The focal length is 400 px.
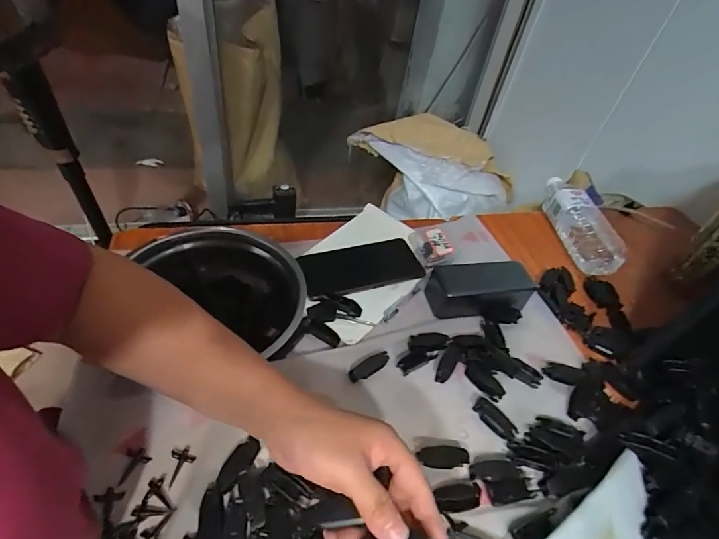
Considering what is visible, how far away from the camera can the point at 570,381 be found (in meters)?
0.460

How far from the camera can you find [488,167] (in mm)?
1098

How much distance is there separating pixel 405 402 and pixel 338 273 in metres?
0.181

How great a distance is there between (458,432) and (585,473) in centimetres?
12.2

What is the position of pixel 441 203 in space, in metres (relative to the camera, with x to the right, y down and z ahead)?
(0.234, -0.187, 1.130)

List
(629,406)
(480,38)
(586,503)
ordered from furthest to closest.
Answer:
1. (480,38)
2. (629,406)
3. (586,503)

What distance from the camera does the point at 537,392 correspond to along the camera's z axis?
0.449 m

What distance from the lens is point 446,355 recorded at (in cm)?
45.9

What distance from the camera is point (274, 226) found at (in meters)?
0.574

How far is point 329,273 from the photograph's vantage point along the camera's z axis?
20.23 inches

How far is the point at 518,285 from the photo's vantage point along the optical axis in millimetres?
494

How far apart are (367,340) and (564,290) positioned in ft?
0.973

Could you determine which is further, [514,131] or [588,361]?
[514,131]

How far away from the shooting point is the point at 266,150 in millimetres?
1307

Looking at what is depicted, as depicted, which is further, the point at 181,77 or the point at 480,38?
the point at 181,77

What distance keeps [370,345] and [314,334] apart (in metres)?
0.065

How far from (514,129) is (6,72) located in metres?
1.147

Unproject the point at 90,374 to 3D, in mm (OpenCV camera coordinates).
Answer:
(-262, 102, 388)

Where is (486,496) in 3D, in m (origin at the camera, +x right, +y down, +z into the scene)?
(0.116, 0.209, 0.366)

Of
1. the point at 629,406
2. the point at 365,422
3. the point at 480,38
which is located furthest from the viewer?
the point at 480,38

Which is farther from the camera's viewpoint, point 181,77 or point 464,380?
point 181,77

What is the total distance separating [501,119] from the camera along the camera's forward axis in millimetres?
1126

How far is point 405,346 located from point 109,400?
0.305 m
